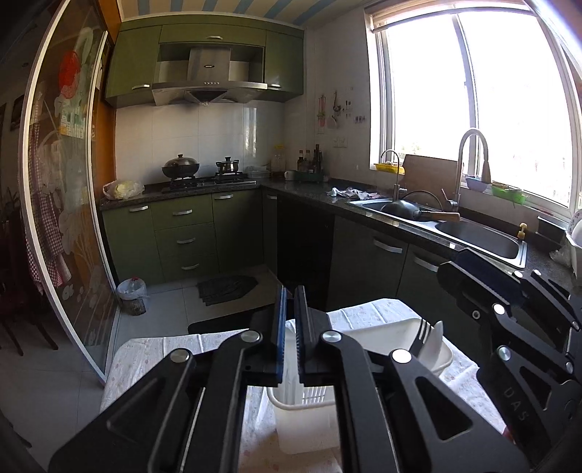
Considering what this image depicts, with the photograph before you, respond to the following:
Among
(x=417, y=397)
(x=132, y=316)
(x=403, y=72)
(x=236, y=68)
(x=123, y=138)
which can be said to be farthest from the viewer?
(x=236, y=68)

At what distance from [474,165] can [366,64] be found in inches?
40.20

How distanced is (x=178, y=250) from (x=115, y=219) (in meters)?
0.56

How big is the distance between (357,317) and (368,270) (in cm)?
48.9

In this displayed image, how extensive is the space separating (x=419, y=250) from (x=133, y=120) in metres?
2.32

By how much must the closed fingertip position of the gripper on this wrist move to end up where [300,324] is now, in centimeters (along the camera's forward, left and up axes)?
(-4.1, -0.5, -0.1)

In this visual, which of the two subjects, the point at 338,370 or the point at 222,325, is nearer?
the point at 338,370

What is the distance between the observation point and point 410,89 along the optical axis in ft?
3.56

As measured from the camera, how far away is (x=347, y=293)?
1013 mm

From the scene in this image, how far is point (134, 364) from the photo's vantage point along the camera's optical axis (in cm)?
26.0

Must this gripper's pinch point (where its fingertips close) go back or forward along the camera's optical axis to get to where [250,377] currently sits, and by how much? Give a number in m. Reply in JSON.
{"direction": "back", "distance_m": 0.065}

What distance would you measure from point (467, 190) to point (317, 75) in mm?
1597

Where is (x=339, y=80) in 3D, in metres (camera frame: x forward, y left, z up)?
(1.455, -0.406, 1.279)

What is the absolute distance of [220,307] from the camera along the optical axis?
4.973 feet

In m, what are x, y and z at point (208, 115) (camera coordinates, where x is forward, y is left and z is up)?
(1.818, 0.768, 1.178)

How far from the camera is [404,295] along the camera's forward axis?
2.309 feet

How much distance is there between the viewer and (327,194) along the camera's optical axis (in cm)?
122.8

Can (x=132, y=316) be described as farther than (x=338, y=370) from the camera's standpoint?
Yes

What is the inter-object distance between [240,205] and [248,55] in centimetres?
150.2

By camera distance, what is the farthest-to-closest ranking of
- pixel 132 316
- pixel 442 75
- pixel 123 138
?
pixel 123 138, pixel 132 316, pixel 442 75

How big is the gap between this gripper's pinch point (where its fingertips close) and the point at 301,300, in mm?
25

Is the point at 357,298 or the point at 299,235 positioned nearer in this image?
the point at 357,298

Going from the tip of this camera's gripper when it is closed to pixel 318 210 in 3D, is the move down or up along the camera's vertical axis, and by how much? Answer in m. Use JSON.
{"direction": "up", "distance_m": 0.176}

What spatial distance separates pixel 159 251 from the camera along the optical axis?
59.27 inches

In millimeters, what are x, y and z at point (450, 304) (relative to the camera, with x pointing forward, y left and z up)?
(531, -493, -201)

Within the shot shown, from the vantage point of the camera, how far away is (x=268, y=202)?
1645mm

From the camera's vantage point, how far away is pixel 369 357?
0.235 feet
